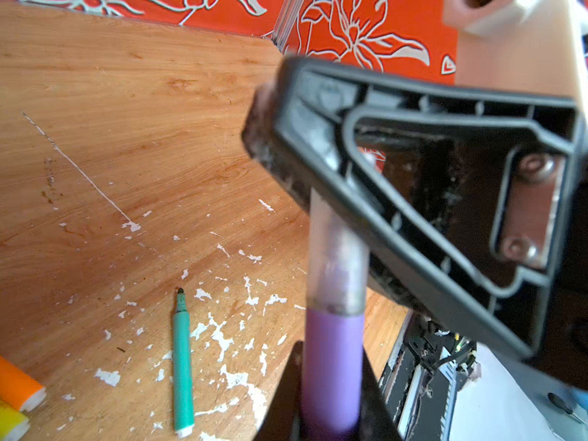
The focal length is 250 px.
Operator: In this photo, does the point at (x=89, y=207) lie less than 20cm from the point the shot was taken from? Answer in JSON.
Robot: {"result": false}
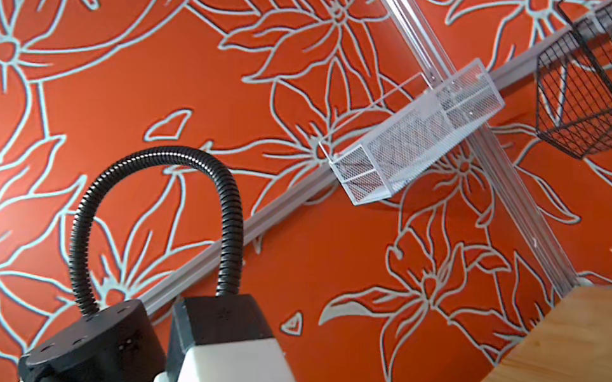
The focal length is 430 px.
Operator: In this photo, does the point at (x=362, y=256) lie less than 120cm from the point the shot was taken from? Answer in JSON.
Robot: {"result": true}
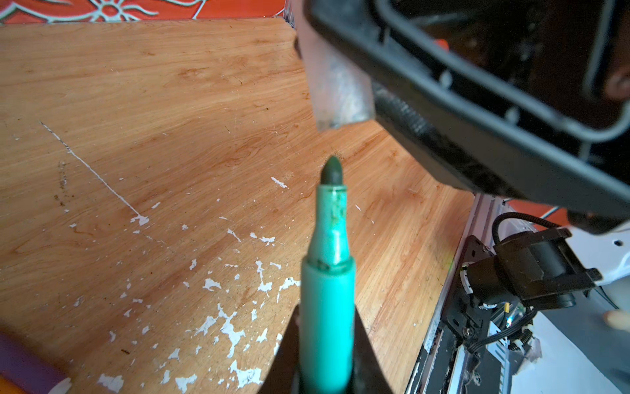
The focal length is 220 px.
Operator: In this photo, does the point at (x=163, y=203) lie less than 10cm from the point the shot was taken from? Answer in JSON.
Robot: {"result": false}
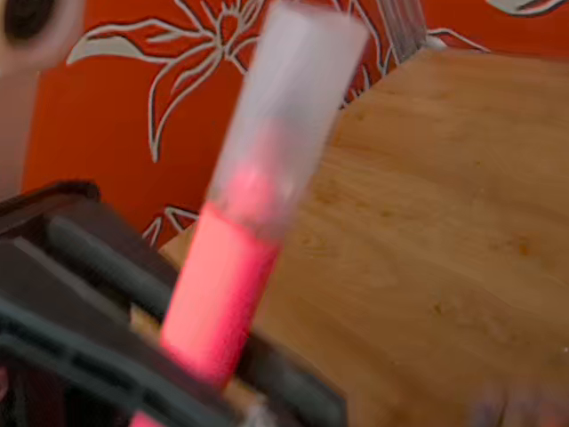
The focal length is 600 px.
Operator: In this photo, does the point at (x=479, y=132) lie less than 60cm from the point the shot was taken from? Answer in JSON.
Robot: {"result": false}
